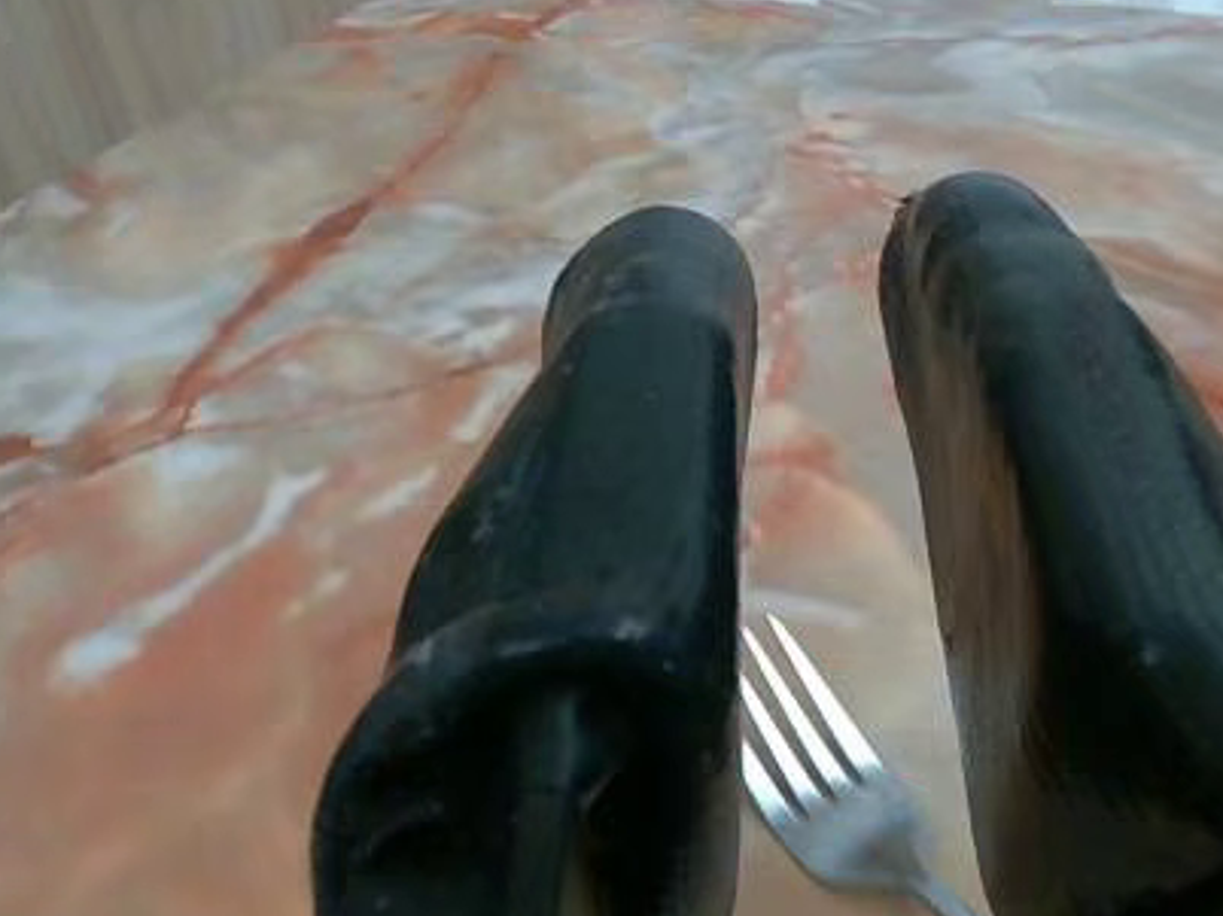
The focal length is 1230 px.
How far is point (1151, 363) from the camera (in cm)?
8.1
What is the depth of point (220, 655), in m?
0.259
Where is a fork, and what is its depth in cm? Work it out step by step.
Pixel: (801, 750)
Opposite edges: (792, 857), (898, 780)
Span in pixels = sqrt((898 - 792)^2 + (857 - 780)^2) = 131 px
Physical span ≈ 2.4 cm
Depth = focal length * physical span / span in pixels = 1230 * 2.4 / 131 = 22.5 cm
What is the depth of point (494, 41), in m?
0.609
